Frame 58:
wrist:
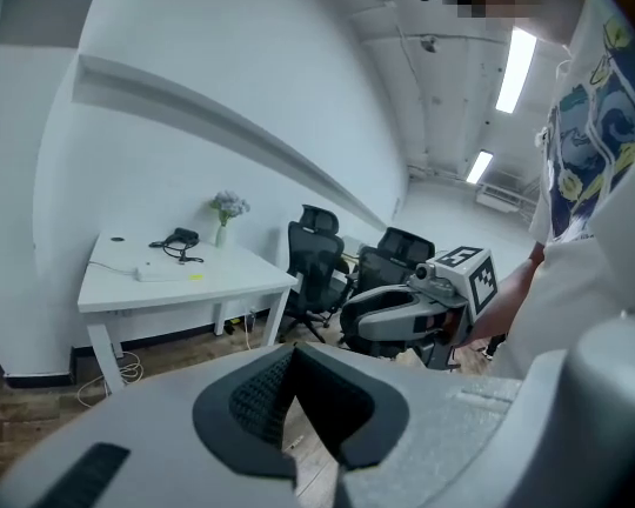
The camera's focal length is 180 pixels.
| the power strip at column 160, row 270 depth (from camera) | 46 cm |
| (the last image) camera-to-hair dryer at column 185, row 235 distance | 78 cm |
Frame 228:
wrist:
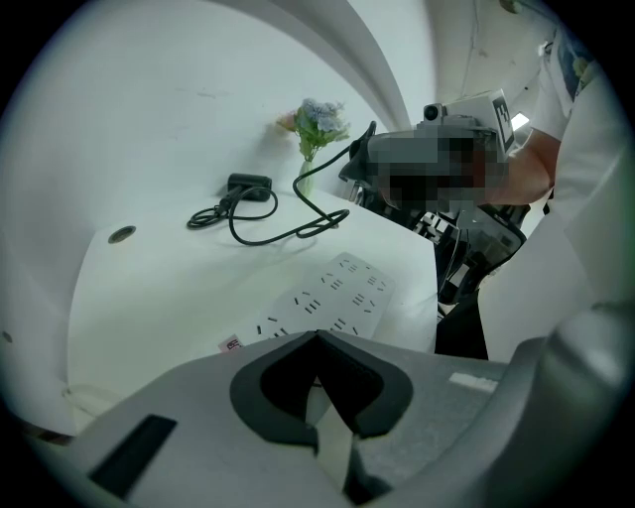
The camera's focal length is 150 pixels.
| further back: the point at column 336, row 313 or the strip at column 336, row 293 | the strip at column 336, row 293 |
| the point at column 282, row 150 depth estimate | 50 cm |
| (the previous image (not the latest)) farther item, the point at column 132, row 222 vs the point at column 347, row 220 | the point at column 347, row 220 |
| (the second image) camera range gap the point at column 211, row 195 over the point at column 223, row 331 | 26 cm |
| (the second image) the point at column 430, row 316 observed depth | 19 cm |
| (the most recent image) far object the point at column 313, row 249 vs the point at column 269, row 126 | the point at column 269, row 126 |
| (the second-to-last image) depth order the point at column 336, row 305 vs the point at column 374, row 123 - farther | the point at column 374, row 123 |
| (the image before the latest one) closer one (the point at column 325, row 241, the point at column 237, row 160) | the point at column 237, row 160 |
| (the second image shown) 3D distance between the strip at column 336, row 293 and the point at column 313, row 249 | 13 cm |
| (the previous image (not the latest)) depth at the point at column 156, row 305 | 36 cm |
